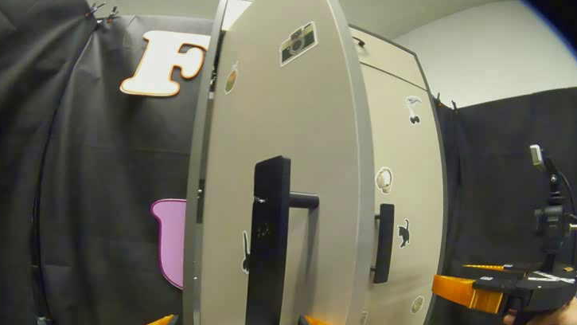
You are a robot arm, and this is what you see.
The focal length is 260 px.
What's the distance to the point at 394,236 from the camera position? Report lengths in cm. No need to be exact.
Approx. 41 centimetres.
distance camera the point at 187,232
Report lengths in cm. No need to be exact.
Approx. 28 centimetres.
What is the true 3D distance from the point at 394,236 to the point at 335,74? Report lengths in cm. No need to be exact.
Approx. 36 centimetres.
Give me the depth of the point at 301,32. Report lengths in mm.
Approx. 204 millimetres.
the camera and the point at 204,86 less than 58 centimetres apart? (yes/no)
Yes.
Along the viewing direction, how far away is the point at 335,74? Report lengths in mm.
Approx. 161 millimetres.
